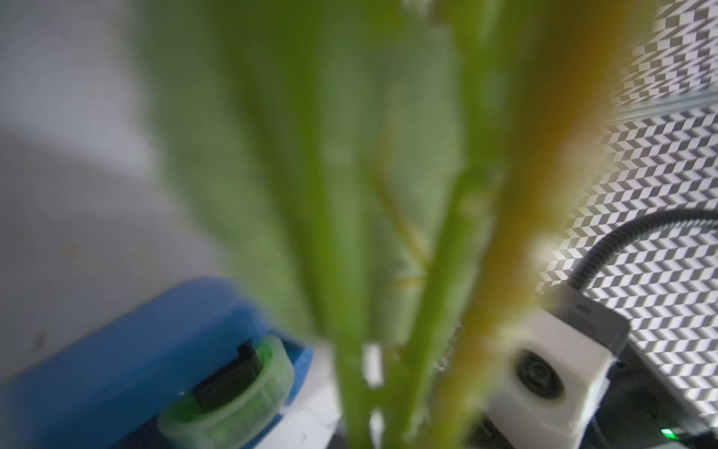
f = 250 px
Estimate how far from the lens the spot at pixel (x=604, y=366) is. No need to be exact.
Approximately 9 cm
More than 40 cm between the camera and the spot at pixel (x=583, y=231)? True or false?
True
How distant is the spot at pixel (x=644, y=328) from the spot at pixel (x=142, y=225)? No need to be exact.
Approximately 141 cm
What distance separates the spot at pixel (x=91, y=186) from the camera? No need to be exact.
Approximately 9 cm
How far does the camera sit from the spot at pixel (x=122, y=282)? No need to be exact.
Approximately 10 cm
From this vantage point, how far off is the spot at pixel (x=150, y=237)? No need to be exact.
Approximately 10 cm
